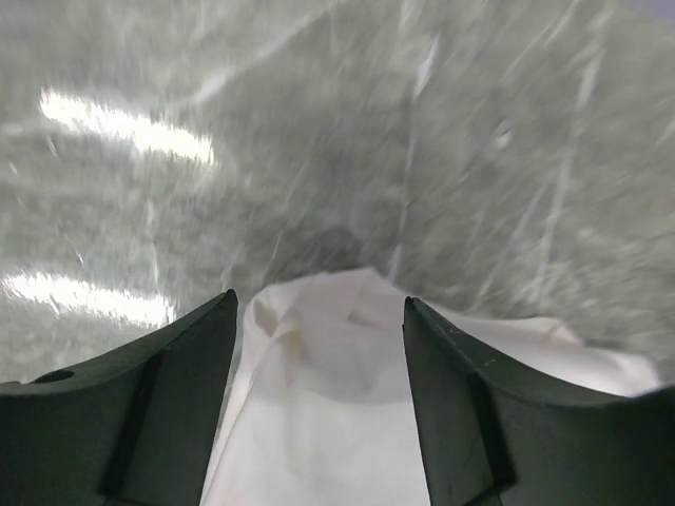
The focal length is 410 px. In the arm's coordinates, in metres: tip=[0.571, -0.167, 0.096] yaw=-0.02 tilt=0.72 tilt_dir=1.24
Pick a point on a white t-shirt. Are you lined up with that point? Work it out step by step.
White t-shirt: at (327, 411)
Going straight down, the gripper lands at: (290, 260)
Error right in the image ≈ 0.019 m
Error up in the image ≈ -0.089 m
Image right, in the arm's axes = (cos(yaw), sin(yaw)) = (cos(-0.02), sin(-0.02)) = (1.000, -0.020)
Image up, in the arm's axes = (-sin(yaw), cos(yaw)) = (0.020, 1.000)
Move = error right × image right + error up × image up = 0.019 × (1.000, -0.020) + (-0.089) × (0.020, 1.000) = (0.017, -0.089) m
New position = tip + move = (0.571, -0.167) + (0.017, -0.089) = (0.588, -0.256) m
Distance to move = √(0.017² + (-0.089)²) = 0.091 m
Lined up (within 0.02 m)? 0.091 ≥ 0.02, so no
